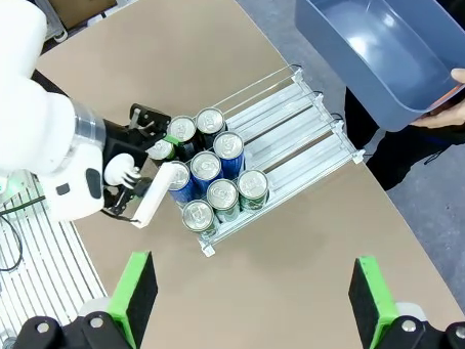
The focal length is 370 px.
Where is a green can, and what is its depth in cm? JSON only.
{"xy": [253, 181], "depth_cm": 60.1}
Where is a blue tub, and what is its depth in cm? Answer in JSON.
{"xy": [376, 26], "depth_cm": 59.1}
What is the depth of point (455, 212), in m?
1.613
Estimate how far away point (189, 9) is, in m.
0.897
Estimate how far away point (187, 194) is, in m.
0.634
